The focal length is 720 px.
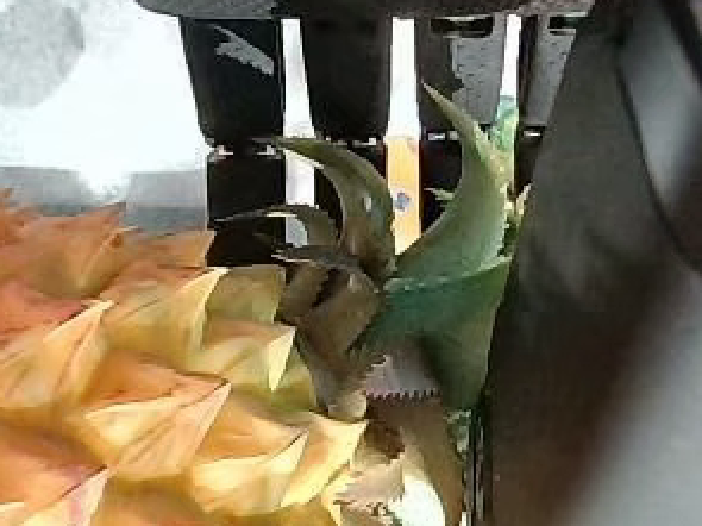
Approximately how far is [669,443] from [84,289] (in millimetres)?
66

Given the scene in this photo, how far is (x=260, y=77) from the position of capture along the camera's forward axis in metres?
0.132

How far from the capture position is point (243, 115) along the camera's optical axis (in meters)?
0.136

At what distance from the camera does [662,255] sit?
2.10 inches

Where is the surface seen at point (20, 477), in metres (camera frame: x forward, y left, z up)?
(0.075, 0.032, -0.021)

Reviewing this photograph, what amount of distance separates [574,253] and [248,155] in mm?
87

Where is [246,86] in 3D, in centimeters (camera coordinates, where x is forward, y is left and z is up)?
(13.2, 1.9, 3.2)

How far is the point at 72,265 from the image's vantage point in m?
0.088

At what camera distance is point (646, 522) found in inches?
2.78

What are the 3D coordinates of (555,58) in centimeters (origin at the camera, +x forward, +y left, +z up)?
(11.3, -3.3, 3.3)

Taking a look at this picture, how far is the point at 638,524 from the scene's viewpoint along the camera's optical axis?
0.071 metres

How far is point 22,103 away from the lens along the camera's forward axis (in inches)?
12.13

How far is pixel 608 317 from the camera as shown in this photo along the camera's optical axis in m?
0.060

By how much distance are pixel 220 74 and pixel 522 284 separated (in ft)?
0.248

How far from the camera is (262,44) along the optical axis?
5.00 inches
